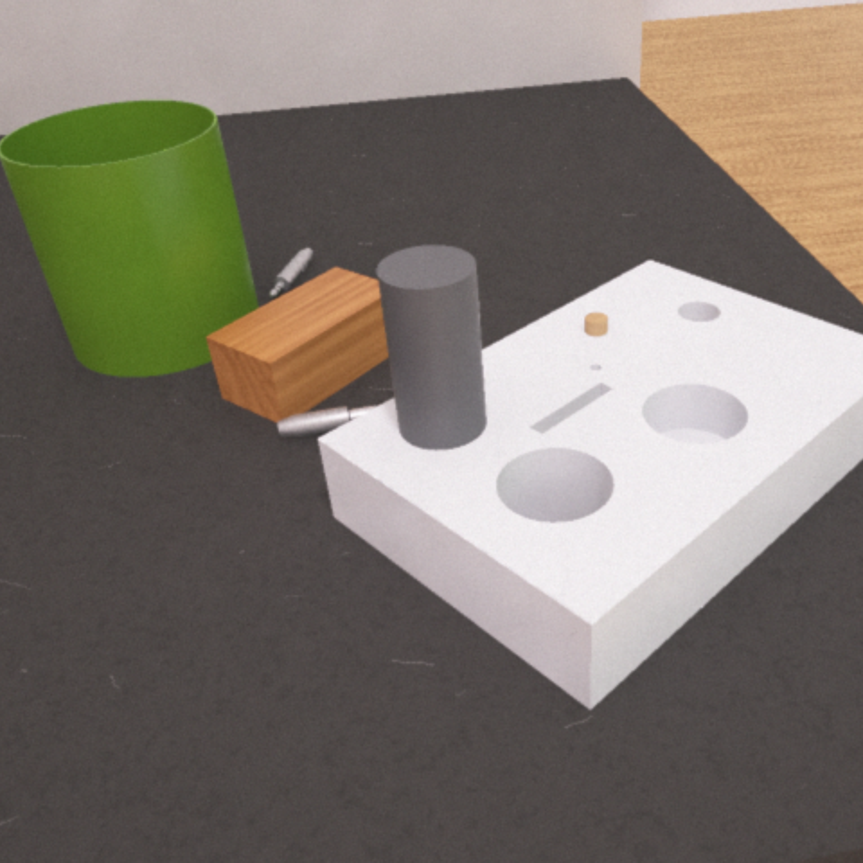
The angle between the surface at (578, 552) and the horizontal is 0 degrees.
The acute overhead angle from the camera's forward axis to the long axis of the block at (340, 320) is 44 degrees.
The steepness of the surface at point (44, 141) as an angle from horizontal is 90 degrees.
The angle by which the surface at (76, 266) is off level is 90 degrees.
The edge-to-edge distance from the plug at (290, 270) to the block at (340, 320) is 5.0cm.
